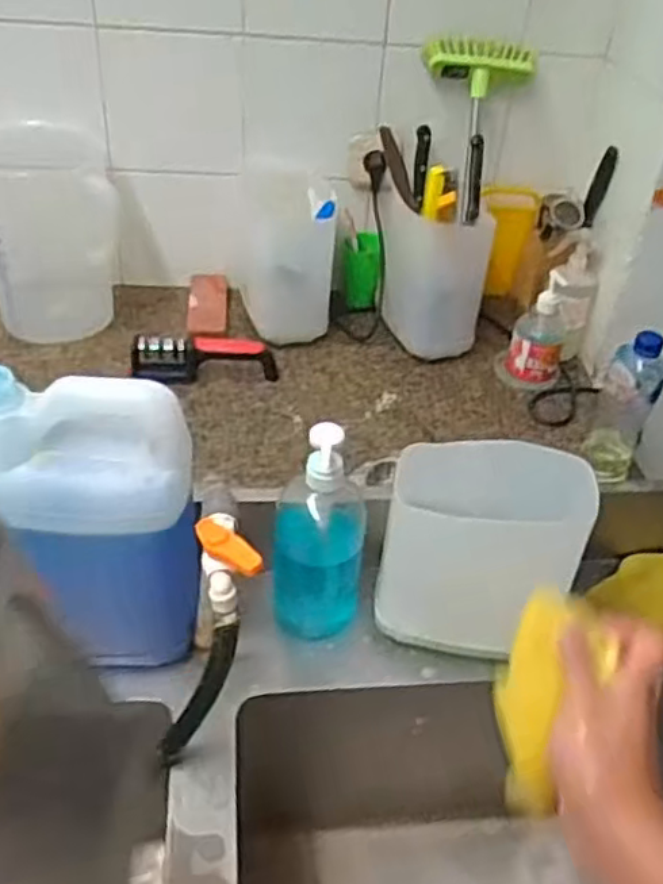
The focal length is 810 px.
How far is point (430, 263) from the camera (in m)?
1.17
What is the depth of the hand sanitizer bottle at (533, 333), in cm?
117.7
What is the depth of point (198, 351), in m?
1.12
